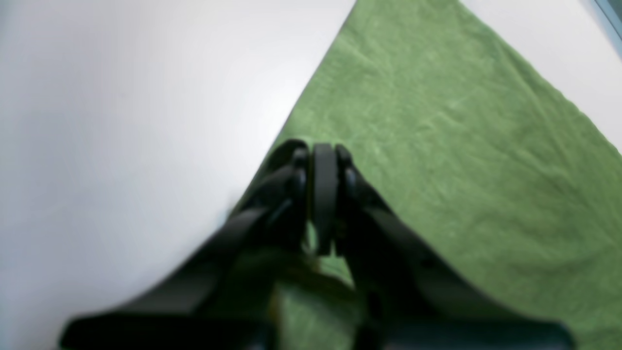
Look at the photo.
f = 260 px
The estimated distance from the surface at (356, 114) to the surface at (421, 31) is 4.1 inches.
Seen from the camera, the surface at (356, 114) lies at a depth of 7.9 inches.
The camera is separated from the surface at (13, 215) by 5.2 inches.
From where the picture was taken, the surface at (478, 36) is about 9.8 inches away.
From the surface at (578, 67) to the surface at (13, 215) it is 19.1 inches.
Depth-wise, of the surface at (421, 31) and the surface at (578, 67), the nearer is the surface at (421, 31).
From the viewpoint of this photo, the surface at (456, 126) is 9.0 inches away.
Relative to the camera, the surface at (193, 50) sits at a depth of 6.8 inches.
